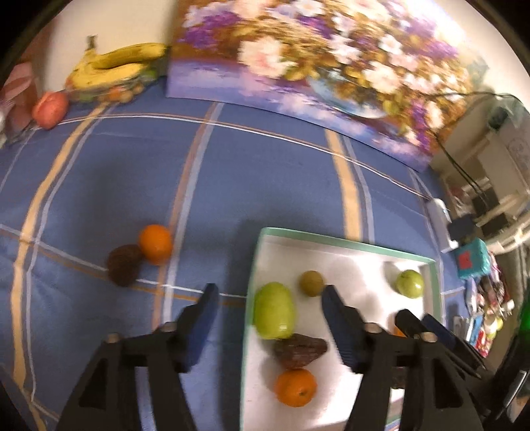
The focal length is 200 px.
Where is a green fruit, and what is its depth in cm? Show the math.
Pixel: (275, 313)
Edge pixels: (253, 310), (295, 310)
Apparent size = 295 − 253 = 42 px
True size ≈ 3.4 cm
Depth = focal length × true size / apparent size = 200 × 3.4 / 42 = 16.2 cm
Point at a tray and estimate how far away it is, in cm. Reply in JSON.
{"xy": [363, 271], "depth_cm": 23.0}
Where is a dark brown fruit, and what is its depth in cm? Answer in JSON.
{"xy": [295, 352], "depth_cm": 14.8}
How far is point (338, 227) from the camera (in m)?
0.24
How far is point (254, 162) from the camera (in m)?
0.24
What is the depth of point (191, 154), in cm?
22.4
